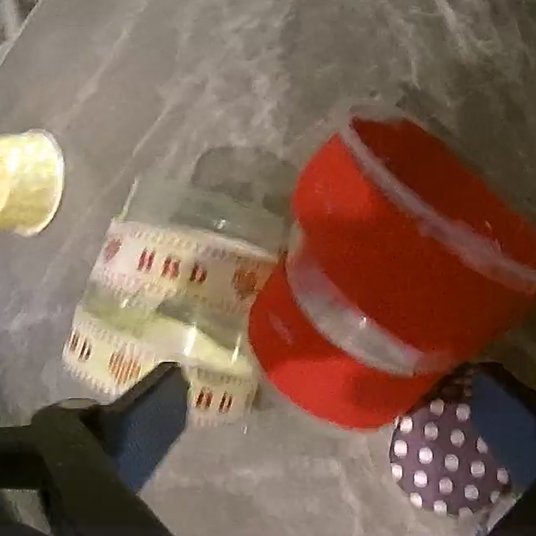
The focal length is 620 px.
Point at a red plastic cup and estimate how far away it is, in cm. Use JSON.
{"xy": [410, 264], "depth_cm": 13.2}
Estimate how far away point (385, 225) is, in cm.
13.3
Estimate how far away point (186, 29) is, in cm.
23.4
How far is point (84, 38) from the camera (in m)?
0.258
